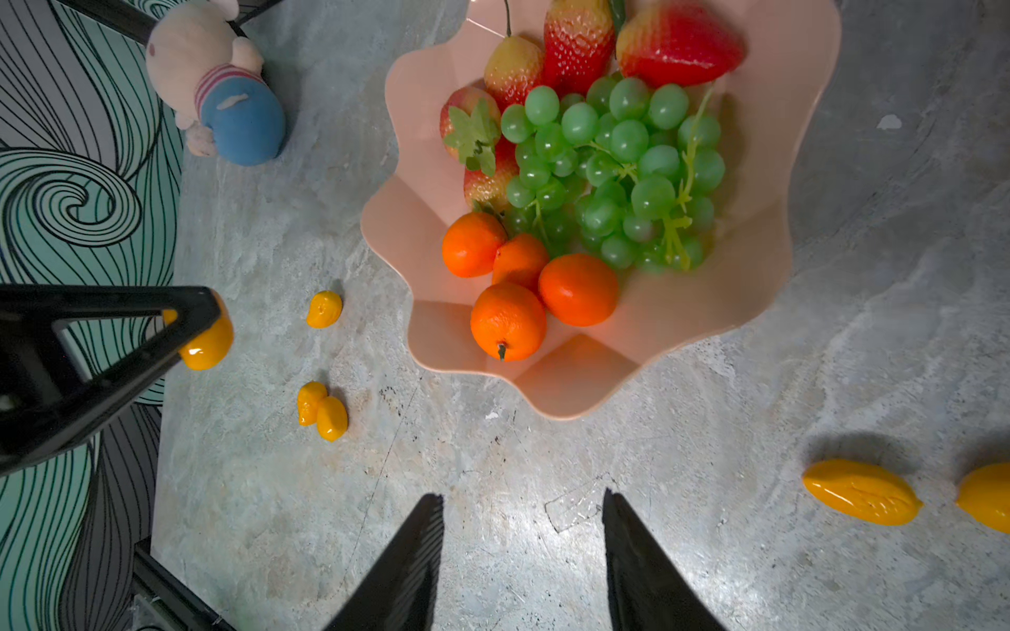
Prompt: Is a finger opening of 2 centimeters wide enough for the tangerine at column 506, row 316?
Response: No

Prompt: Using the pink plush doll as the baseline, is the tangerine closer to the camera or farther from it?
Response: Closer

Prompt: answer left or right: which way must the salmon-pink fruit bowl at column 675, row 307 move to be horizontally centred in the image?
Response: Left

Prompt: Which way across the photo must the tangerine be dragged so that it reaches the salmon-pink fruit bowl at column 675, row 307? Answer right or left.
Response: Right

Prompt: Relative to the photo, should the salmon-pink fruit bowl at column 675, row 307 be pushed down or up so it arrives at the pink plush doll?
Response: Up

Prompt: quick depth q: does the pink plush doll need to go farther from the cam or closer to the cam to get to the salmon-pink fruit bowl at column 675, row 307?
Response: Closer

